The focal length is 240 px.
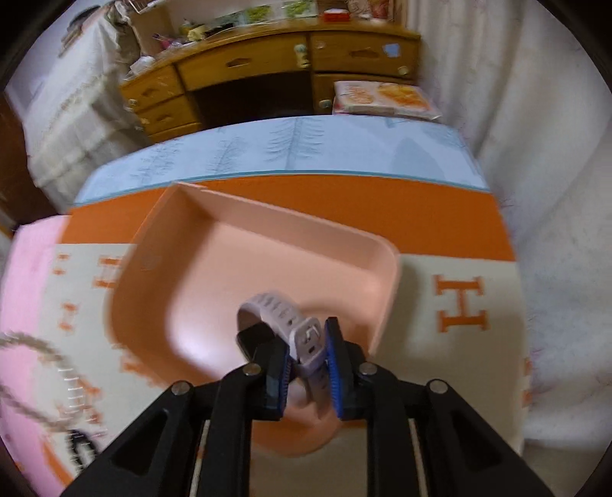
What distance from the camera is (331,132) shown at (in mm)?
239

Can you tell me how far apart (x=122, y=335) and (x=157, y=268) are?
0.061 m

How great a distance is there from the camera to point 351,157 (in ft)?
0.712

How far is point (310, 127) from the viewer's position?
0.811ft

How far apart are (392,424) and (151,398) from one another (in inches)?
7.30

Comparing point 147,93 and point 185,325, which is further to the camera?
point 147,93

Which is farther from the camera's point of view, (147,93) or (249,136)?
(147,93)

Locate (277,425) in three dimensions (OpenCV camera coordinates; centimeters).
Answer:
(-1.8, 9.6, 11.4)

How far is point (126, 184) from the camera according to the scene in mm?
254

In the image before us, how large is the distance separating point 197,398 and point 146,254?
0.435ft

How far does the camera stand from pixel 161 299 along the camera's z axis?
0.164 meters

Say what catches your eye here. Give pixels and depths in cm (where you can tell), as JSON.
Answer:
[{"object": "pink tray", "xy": [214, 214], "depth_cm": 18.3}, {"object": "pale chain", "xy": [34, 367]}, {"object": "pale lilac strap", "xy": [291, 317], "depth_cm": 10.1}]

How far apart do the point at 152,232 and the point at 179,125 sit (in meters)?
0.982

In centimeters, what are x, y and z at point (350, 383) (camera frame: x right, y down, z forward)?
(1.4, 3.9, 6.9)

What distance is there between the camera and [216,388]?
0.068m

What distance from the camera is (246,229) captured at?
185 mm

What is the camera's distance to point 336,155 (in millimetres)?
220

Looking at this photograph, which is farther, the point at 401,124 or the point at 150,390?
the point at 401,124
